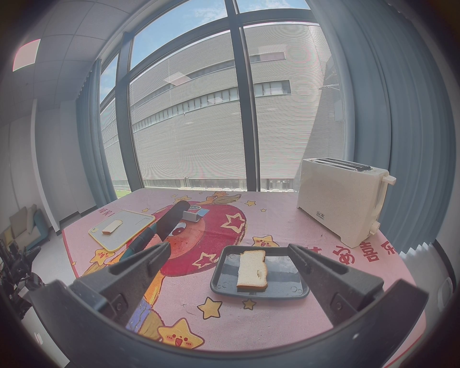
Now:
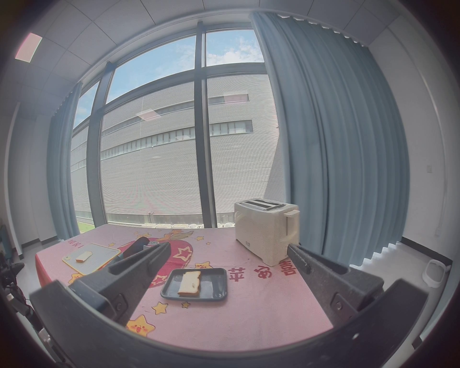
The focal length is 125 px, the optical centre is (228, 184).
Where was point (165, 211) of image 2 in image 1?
[204, 175]
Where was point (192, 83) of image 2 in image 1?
[226, 33]
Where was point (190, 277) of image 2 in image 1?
[252, 259]
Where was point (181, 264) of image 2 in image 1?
[233, 238]
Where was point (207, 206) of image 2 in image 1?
[253, 169]
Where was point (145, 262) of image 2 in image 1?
on the gripper
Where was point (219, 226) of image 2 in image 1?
[264, 191]
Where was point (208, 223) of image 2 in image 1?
[253, 188]
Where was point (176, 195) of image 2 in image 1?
[216, 156]
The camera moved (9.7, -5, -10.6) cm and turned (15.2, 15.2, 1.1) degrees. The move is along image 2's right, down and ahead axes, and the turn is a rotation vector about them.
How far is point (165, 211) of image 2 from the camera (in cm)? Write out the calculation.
Match in image 1: (204, 175)
Lens distortion: too large to triangulate
Depth by eye ≈ 104.6 cm
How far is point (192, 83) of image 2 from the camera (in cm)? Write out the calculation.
Match in image 1: (226, 33)
Lens distortion: too large to triangulate
Depth by eye ≈ 92.0 cm
